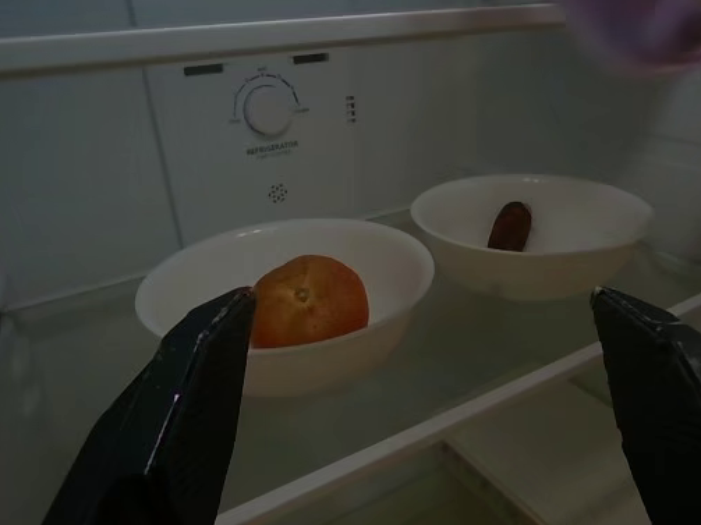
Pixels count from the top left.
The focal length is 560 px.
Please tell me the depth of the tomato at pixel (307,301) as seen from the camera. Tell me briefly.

Roughly 28.8 centimeters.

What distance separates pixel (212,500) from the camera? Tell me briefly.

The depth is 8.0 centimeters.

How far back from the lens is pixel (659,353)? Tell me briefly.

About 7.8 centimeters from the camera.

